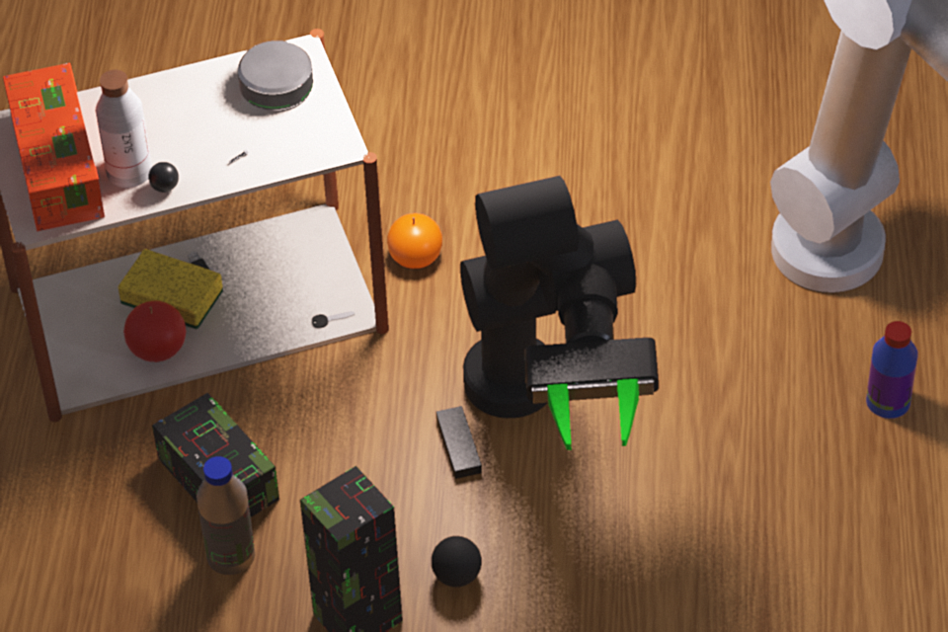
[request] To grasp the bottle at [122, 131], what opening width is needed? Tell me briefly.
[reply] Edge to edge, the bottle at [122, 131] spans 0.05 m.
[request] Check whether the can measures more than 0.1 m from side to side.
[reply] No
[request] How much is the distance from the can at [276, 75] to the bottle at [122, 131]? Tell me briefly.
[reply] Measured point to point, the can at [276, 75] and the bottle at [122, 131] are 0.21 m apart.
